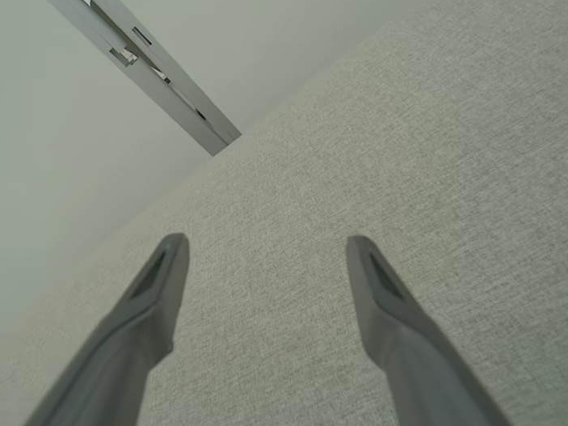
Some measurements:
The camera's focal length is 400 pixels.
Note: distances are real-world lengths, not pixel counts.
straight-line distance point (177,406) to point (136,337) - 18.1 centimeters
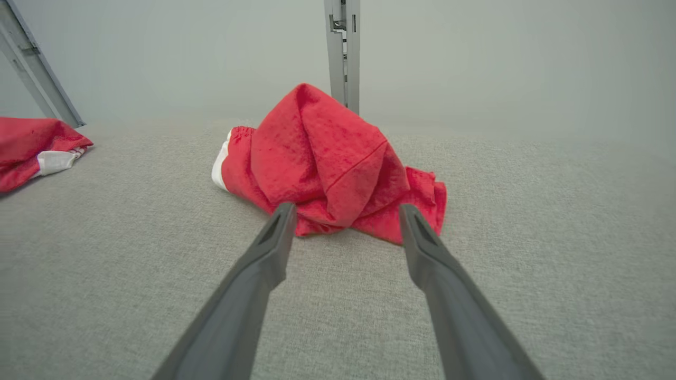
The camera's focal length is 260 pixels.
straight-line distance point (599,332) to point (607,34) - 65.0 centimeters
